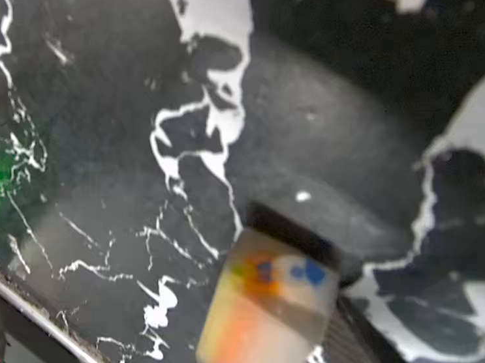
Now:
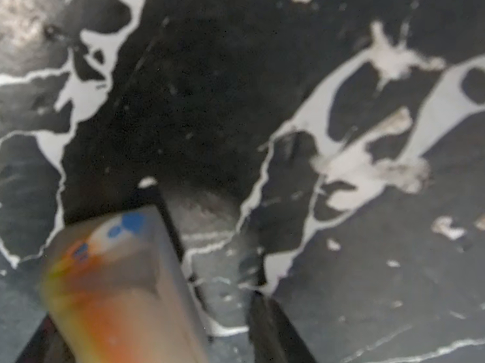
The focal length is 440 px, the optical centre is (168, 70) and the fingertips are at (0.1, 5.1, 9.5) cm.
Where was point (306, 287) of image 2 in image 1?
out of view
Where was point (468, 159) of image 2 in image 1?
out of view
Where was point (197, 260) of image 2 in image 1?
[379, 276]
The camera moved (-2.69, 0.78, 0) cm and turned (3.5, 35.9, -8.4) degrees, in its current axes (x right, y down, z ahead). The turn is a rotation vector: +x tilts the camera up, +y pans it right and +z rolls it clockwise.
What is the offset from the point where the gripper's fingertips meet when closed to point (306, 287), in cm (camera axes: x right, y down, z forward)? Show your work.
In image 1: out of view, so can't triangulate
Estimated depth ≈ 8.9 cm
Right of the camera ≈ 2.8 cm
Down from the camera ≈ 4.1 cm
Offset = (right, down, depth) − fingertips = (2.8, 4.1, 8.9) − (0.1, 5.1, 9.5) = (2.7, -1.0, -0.6) cm
Between the fingers? maybe
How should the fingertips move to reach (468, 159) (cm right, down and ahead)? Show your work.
In image 1: out of view, so can't triangulate
Estimated depth ≈ 7.5 cm
Right of the camera = (x − centre x) × depth / focal length = (468 − 168) × 7.5 / 440 = 5.1 cm
Down from the camera = (y − centre y) × depth / focal length = (159 − 70) × 7.5 / 440 = 1.5 cm
Offset = (right, down, depth) − fingertips = (5.1, 1.5, 7.5) − (0.1, 5.1, 9.5) = (5.0, -3.6, -2.0) cm
Between the fingers? no
